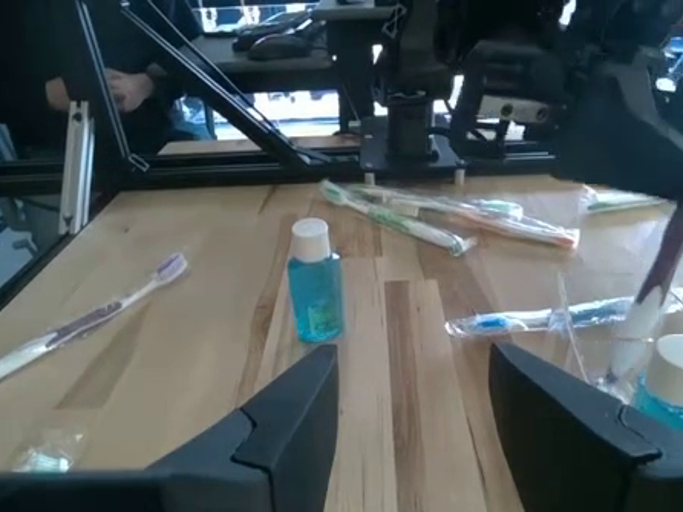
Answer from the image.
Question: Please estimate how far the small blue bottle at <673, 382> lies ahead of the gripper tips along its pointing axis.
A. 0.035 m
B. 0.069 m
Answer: B

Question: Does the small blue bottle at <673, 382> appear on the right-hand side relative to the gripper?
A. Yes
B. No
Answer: A

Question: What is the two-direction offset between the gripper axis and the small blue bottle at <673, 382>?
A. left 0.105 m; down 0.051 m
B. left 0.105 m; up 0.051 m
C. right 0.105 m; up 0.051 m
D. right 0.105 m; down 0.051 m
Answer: D

